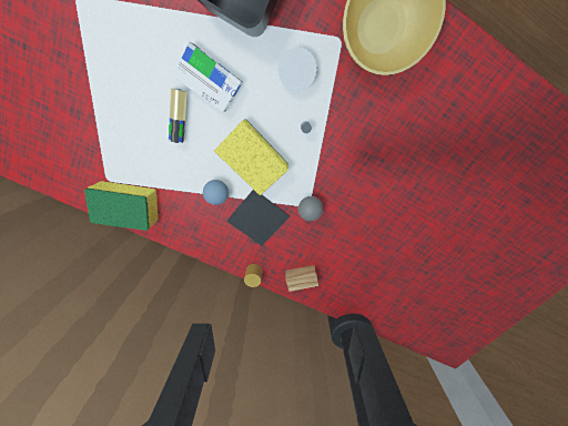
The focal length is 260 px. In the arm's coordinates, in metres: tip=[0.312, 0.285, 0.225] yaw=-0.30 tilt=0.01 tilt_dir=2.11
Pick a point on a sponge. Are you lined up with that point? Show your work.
Sponge: pixel (252, 156)
Spot straight below the gripper: (285, 167)
Gap right in the image ~ -0.046 m
Gap up in the image ~ 0.023 m
Image right, in the arm's axes = (cos(yaw), sin(yaw)) = (cos(-0.30), sin(-0.30)) = (0.955, -0.296)
Image up, in the arm's axes = (-sin(yaw), cos(yaw)) = (0.296, 0.955)
Move = gap right * image right + gap up * image up = -0.046 * (0.955, -0.296) + 0.023 * (0.296, 0.955) = (-0.037, 0.036) m
New position = tip + move = (0.312, 0.285) + (-0.037, 0.036) = (0.275, 0.321) m
Distance to move = sqrt((-0.037)**2 + 0.036**2) = 0.052 m
Lined up (within 0.02 m)? 0.052 >= 0.02, so no
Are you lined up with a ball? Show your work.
Ball: pixel (310, 209)
Spot straight below the gripper: (285, 167)
Gap right in the image ~ 0.039 m
Gap up in the image ~ -0.053 m
Image right, in the arm's axes = (cos(yaw), sin(yaw)) = (cos(-0.30), sin(-0.30)) = (0.955, -0.296)
Image up, in the arm's axes = (-sin(yaw), cos(yaw)) = (0.296, 0.955)
Move = gap right * image right + gap up * image up = 0.039 * (0.955, -0.296) + (-0.053) * (0.296, 0.955) = (0.022, -0.062) m
New position = tip + move = (0.312, 0.285) + (0.022, -0.062) = (0.334, 0.223) m
Distance to move = sqrt(0.022**2 + (-0.062)**2) = 0.066 m
Lined up (within 0.02 m)? 0.066 >= 0.02, so no
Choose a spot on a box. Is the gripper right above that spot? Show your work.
Box: pixel (206, 78)
Spot straight below the gripper: (285, 167)
Gap right in the image ~ -0.103 m
Gap up in the image ~ 0.122 m
Image right, in the arm's axes = (cos(yaw), sin(yaw)) = (cos(-0.30), sin(-0.30)) = (0.955, -0.296)
Image up, in the arm's axes = (-sin(yaw), cos(yaw)) = (0.296, 0.955)
Move = gap right * image right + gap up * image up = -0.103 * (0.955, -0.296) + 0.122 * (0.296, 0.955) = (-0.062, 0.147) m
New position = tip + move = (0.312, 0.285) + (-0.062, 0.147) = (0.250, 0.432) m
Distance to move = sqrt((-0.062)**2 + 0.147**2) = 0.160 m
Lined up (within 0.02 m)? 0.160 >= 0.02, so no
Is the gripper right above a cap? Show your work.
Cap: pixel (296, 69)
Spot straight below the gripper: (285, 167)
Gap right in the image ~ 0.013 m
Gap up in the image ~ 0.134 m
Image right, in the arm's axes = (cos(yaw), sin(yaw)) = (cos(-0.30), sin(-0.30)) = (0.955, -0.296)
Image up, in the arm's axes = (-sin(yaw), cos(yaw)) = (0.296, 0.955)
Move = gap right * image right + gap up * image up = 0.013 * (0.955, -0.296) + 0.134 * (0.296, 0.955) = (0.052, 0.124) m
New position = tip + move = (0.312, 0.285) + (0.052, 0.124) = (0.364, 0.409) m
Distance to move = sqrt(0.052**2 + 0.124**2) = 0.134 m
Lined up (within 0.02 m)? 0.134 >= 0.02, so no
